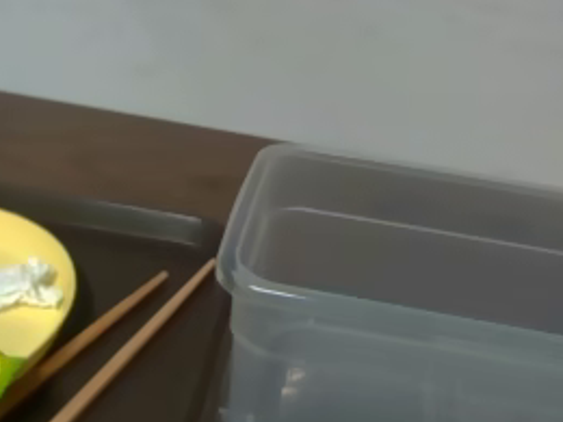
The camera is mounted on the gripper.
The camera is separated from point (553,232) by 0.369 meters.
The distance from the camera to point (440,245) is 0.381 meters.
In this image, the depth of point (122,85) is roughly 0.635 meters.
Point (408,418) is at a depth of 0.272 meters.
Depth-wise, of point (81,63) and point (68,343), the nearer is point (68,343).
